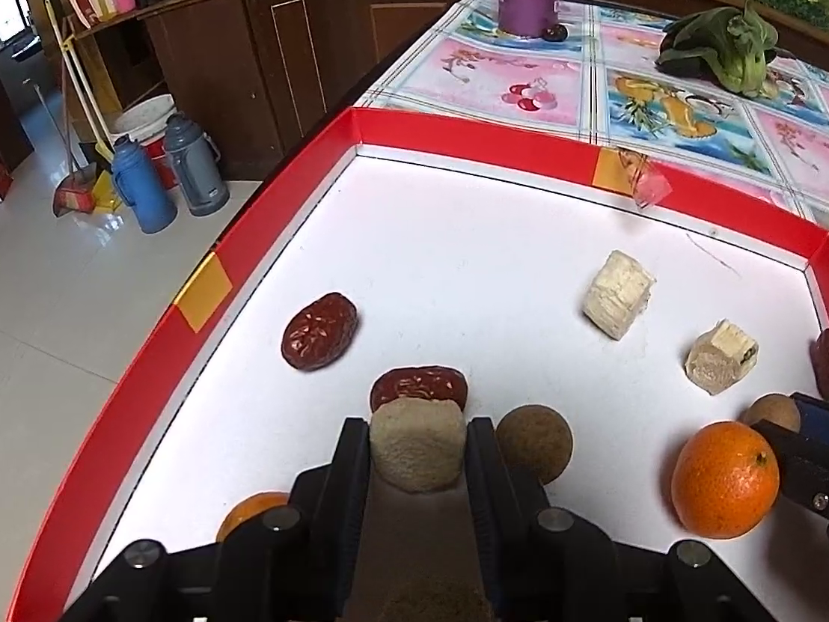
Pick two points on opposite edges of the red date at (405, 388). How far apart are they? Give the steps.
True size ≈ 2.7 cm
Edges: (371, 389), (467, 387)
Size in the image = √((467 - 371)² + (389 - 387)²) = 96 px
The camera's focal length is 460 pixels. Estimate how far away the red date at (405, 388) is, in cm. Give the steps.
Depth = focal length × true size / size in the image = 460 × 2.7 / 96 = 12.9 cm
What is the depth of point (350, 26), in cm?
113.2
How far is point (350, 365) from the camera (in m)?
0.148
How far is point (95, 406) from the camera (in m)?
0.989
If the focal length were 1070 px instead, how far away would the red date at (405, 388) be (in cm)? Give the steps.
Depth = focal length × true size / size in the image = 1070 × 2.7 / 96 = 30.1 cm
